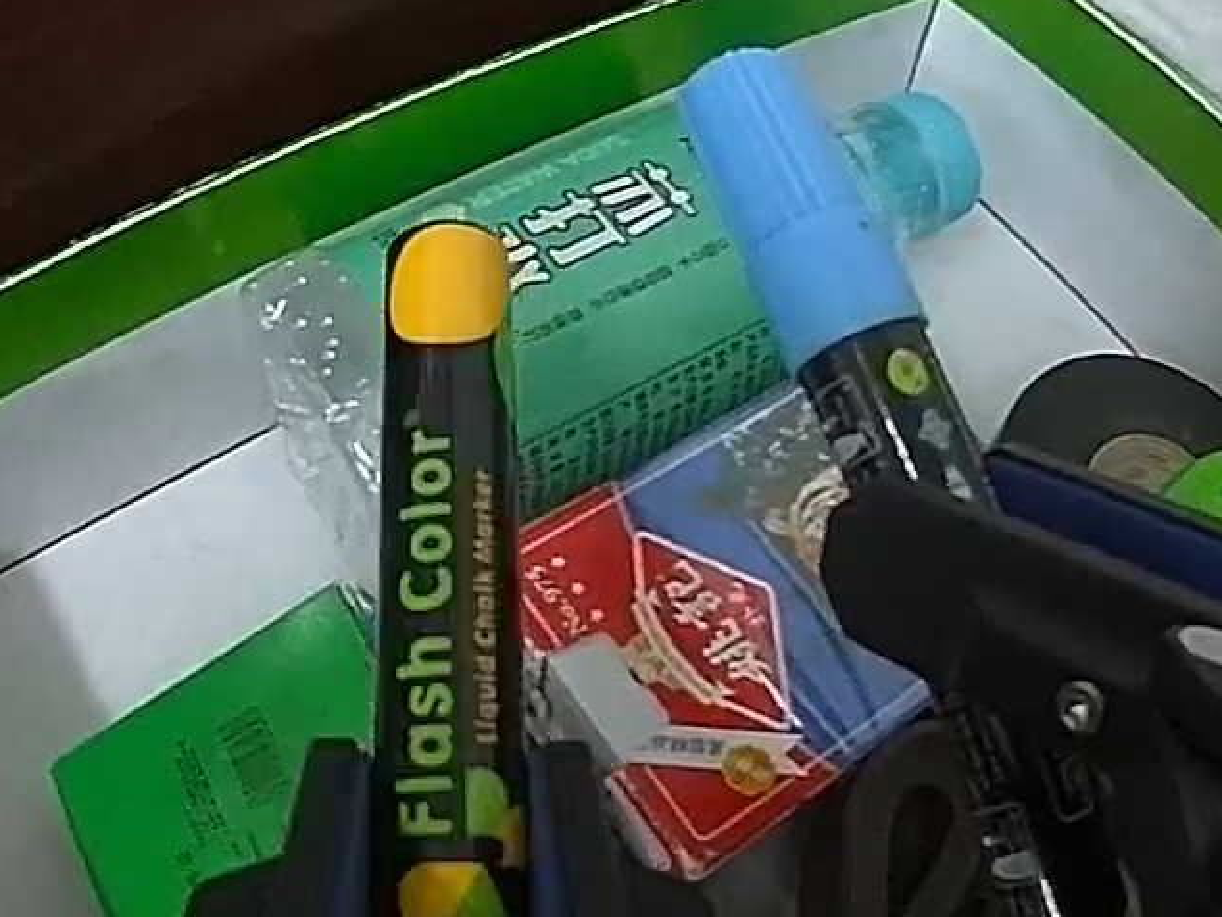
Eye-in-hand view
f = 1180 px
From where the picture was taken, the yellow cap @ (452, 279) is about 13.0 centimeters away.
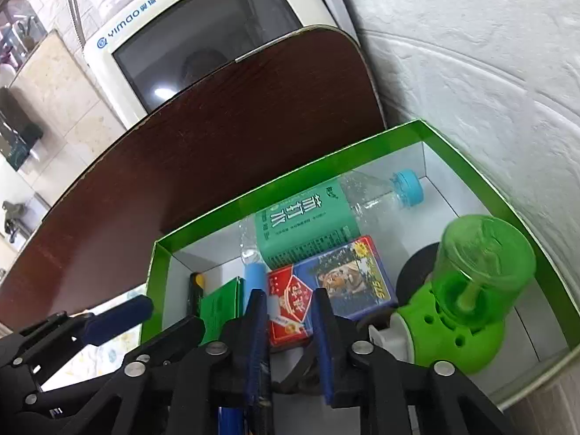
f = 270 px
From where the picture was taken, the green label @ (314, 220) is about 18.9 centimeters away.
